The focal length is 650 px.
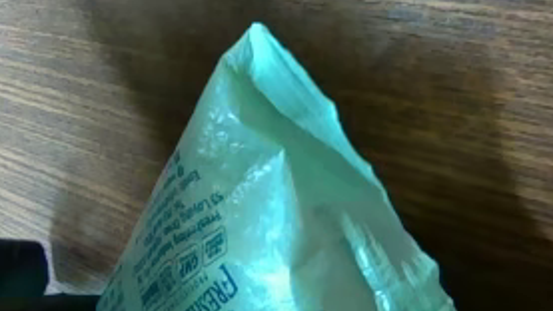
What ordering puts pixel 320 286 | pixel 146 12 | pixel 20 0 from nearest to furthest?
pixel 320 286
pixel 146 12
pixel 20 0

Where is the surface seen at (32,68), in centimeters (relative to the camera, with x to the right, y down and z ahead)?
(-5.9, -2.1, 15.2)

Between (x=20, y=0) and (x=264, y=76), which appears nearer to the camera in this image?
(x=264, y=76)

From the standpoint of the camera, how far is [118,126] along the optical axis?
0.137 meters

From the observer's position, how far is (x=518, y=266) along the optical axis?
0.092 metres

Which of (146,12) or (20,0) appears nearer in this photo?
(146,12)

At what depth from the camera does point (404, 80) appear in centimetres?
9.4

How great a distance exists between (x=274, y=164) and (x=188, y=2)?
0.046 meters

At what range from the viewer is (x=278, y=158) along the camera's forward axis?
83 mm

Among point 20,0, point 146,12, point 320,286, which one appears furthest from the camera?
point 20,0

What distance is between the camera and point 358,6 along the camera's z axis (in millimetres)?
95

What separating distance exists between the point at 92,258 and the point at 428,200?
93mm

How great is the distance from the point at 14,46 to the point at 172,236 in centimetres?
8.8

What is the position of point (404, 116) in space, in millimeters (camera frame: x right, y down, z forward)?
(19, -6, 96)

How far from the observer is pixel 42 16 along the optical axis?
14.3cm

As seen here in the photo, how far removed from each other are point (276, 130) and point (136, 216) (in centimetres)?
6.8

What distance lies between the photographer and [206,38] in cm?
11.5

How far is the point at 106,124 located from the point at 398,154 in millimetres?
70

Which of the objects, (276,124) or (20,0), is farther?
(20,0)

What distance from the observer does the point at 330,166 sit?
0.274ft

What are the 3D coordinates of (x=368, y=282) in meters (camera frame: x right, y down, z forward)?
(0.011, 0.015, 0.079)

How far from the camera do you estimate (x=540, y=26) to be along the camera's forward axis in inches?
3.17
